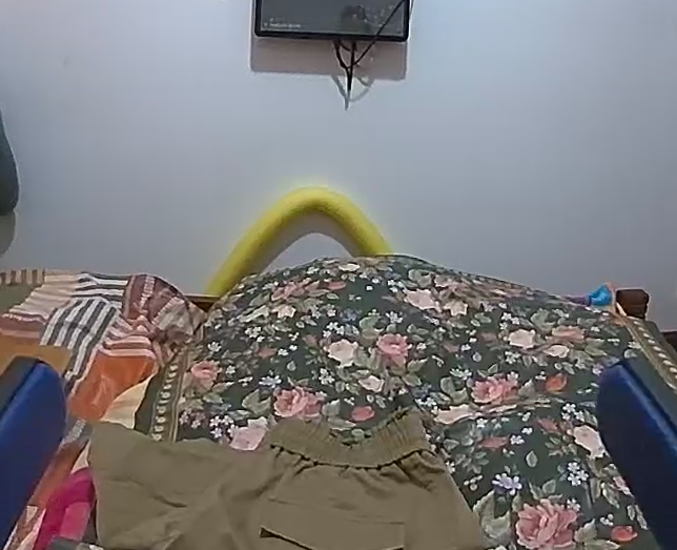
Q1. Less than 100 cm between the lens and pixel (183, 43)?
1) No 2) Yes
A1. 1) No

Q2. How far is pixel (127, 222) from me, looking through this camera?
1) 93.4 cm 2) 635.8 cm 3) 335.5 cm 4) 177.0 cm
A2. 4) 177.0 cm

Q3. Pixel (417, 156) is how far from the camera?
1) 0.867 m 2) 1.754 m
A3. 2) 1.754 m

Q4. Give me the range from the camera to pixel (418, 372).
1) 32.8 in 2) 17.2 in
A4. 1) 32.8 in

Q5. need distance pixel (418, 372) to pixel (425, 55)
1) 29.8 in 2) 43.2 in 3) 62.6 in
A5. 2) 43.2 in

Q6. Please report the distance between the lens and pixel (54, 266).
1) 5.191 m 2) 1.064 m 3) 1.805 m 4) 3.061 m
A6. 3) 1.805 m

